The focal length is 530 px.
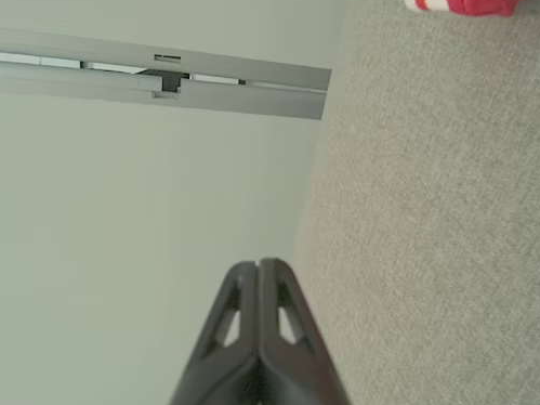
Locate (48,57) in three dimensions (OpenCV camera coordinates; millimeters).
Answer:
(-279, -181, 664)

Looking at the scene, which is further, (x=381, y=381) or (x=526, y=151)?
(x=381, y=381)

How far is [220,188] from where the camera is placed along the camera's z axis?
80.7 centimetres

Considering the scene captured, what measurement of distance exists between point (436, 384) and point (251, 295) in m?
0.169

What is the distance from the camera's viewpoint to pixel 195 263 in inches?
33.94

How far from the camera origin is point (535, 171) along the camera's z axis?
0.632 ft

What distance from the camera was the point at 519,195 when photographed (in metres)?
0.198

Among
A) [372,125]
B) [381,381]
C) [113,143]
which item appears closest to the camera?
[381,381]

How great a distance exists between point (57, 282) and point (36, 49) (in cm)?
35.6

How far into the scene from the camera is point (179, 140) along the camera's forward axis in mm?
757

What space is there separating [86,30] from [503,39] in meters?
0.561

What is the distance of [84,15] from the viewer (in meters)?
0.648

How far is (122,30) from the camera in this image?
0.665 meters

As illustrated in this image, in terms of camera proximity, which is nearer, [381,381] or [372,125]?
[381,381]

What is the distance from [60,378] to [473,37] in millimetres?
901

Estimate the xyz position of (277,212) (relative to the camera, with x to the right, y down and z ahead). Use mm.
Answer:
(10, 17, 844)

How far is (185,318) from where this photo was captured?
0.912m

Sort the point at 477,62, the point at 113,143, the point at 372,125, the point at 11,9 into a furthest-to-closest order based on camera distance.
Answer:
the point at 113,143, the point at 11,9, the point at 372,125, the point at 477,62

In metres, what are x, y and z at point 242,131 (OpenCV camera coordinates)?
(-0.041, -0.101, 0.770)

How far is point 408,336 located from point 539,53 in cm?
13.5

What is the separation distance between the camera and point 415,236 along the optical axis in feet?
0.865

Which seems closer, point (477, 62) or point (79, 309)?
point (477, 62)

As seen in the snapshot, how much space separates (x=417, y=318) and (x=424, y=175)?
0.224 ft
